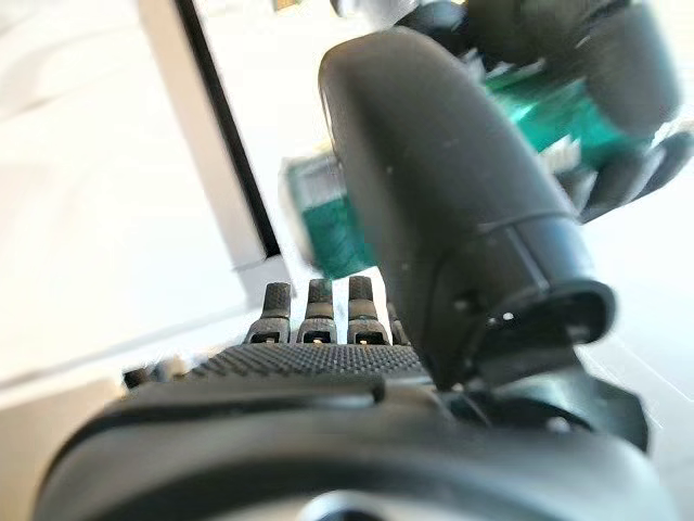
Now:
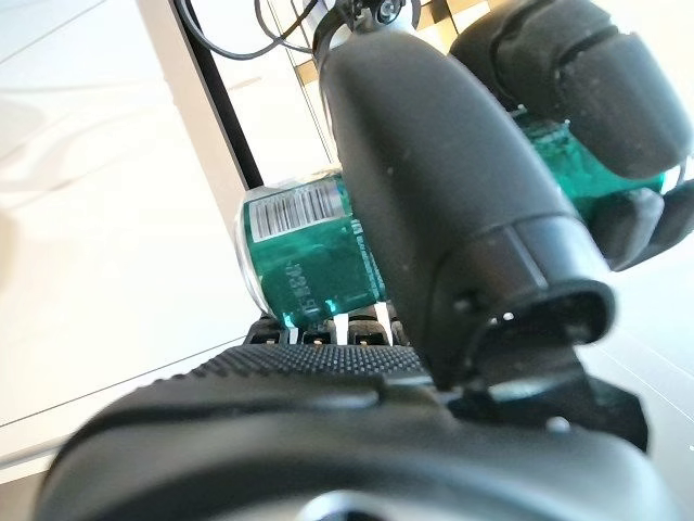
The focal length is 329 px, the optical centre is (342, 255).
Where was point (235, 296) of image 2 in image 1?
[205, 231]
